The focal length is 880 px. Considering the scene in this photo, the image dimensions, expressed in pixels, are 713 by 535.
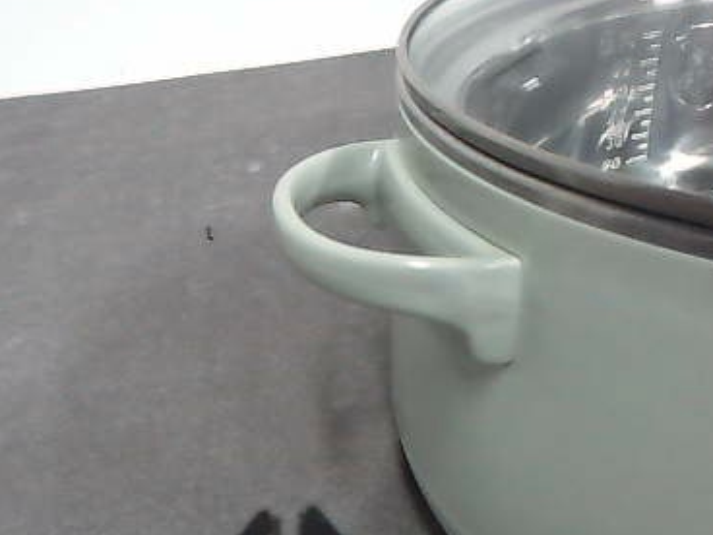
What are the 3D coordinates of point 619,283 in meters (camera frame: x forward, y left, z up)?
(0.160, -0.046, -0.003)

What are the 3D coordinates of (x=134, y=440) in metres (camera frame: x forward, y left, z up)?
(0.330, 0.085, -0.066)

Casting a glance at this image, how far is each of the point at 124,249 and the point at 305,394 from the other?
0.561 feet

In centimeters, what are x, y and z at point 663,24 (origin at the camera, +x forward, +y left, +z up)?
(31.7, -10.5, 8.3)

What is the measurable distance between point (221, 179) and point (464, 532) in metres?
0.35

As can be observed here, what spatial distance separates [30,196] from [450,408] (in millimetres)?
403

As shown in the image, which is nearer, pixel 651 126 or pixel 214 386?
pixel 651 126

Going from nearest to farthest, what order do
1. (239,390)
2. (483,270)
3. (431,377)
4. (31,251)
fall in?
(483,270)
(431,377)
(239,390)
(31,251)

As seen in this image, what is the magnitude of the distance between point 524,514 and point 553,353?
0.05 metres

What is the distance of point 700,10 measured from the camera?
318 mm

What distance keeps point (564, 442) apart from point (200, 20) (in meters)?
0.60

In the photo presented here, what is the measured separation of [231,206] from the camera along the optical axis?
1.660 feet

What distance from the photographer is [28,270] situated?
0.46 metres

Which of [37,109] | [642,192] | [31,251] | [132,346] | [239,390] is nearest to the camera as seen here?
[642,192]

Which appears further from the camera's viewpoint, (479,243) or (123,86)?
(123,86)

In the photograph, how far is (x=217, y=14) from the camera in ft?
2.33

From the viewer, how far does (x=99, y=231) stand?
491mm

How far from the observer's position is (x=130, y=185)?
544 millimetres

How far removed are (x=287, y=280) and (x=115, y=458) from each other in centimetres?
13.7

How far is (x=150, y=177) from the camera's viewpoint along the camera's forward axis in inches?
21.85

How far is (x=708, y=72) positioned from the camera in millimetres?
327

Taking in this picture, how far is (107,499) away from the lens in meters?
0.30

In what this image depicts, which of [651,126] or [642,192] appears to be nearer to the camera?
[642,192]
